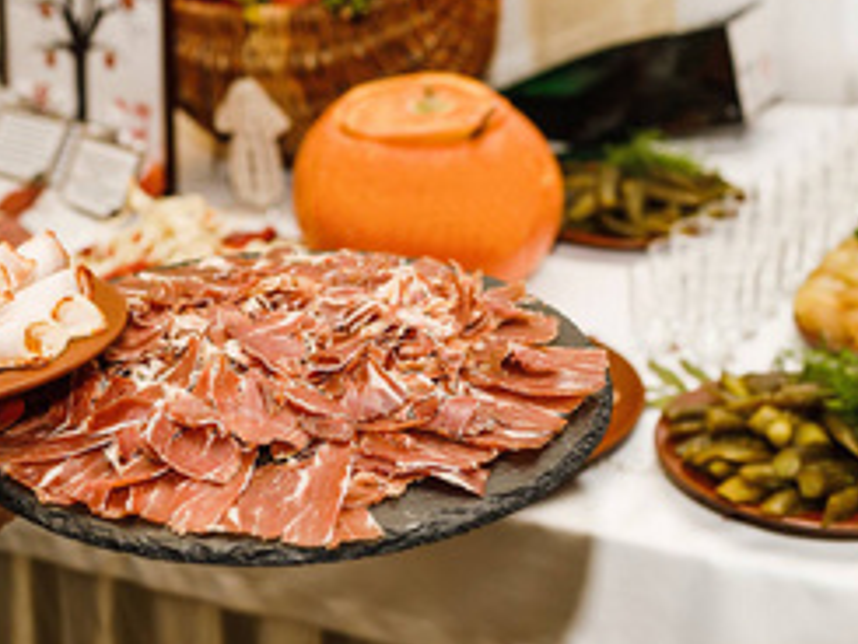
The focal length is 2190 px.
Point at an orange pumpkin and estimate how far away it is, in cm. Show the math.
Location: (429, 176)
Edge pixels: (295, 155), (562, 197)
Size in pixels = sqrt((562 - 295)^2 + (197 - 155)^2) = 270 px
Real size: about 20.5 cm
Distance from the camera = focal length * real size / size in pixels = 2190 * 20.5 / 270 = 166.3 cm
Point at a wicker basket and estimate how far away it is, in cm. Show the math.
Location: (330, 47)
Edge pixels: (176, 68), (495, 22)
Size in pixels = sqrt((495 - 176)^2 + (68 - 22)^2) = 322 px
Real size: about 28.1 cm
Distance from the camera = focal length * real size / size in pixels = 2190 * 28.1 / 322 = 191.1 cm
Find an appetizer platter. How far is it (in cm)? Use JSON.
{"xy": [306, 411], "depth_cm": 129.7}
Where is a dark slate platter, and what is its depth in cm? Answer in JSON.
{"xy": [390, 516], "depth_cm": 123.3}
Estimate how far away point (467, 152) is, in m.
1.649
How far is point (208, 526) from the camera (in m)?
1.229
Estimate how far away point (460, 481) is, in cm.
124.1
